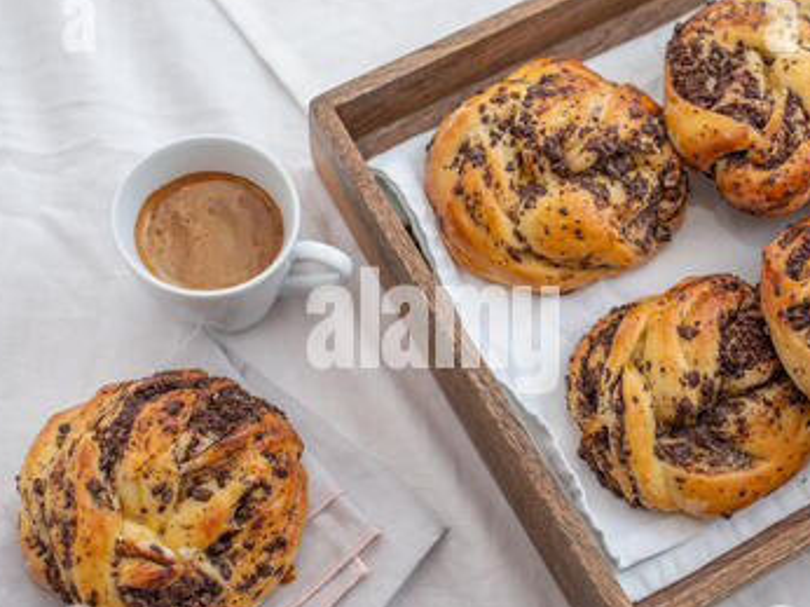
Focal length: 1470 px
Q: Determine whether the white ceramic mug at pixel (265, 282) is wider than 4.1 cm. (Y/N)
A: Y.
Q: Estimate how far from the lens the wooden tray side panel at pixel (481, 401) is.
A: 53.3 cm.
Q: Is the breadth of the coffee in mug at pixel (209, 230) smaller than 3 cm? (Y/N)
A: N.
Q: So how far away from us is the mug handle in this picture?
A: 57.1 cm.
